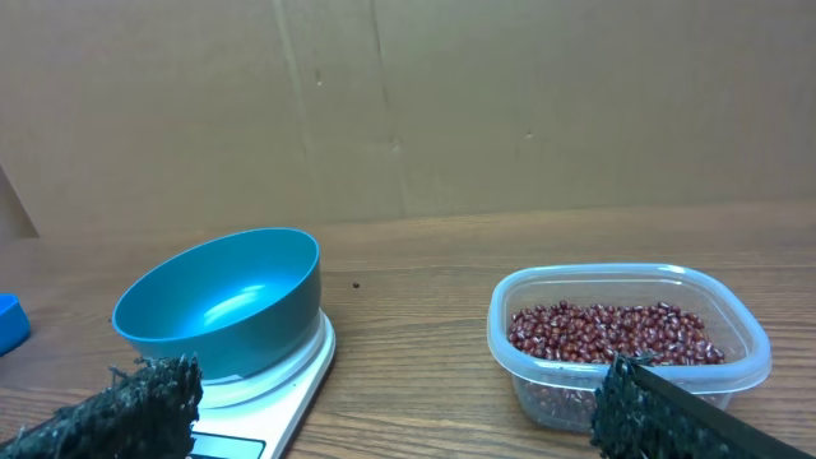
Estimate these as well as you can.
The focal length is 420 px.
How far does the scale near 253,407 sit to either side of the jaws? Roughly is fine.
From here, 116 mm left.
How far does the bowl near 222,305 sit to either side of the jaws? Roughly is fine.
From here, 182 mm left.
Determine, in the wrist camera frame, whether the TCP must shift up or down to point straight at the scale near 253,407.
Shift down.
By how much should the gripper move forward to bring its tips level with the bowl near 222,305? Roughly is fine.
I'd say 266 mm.
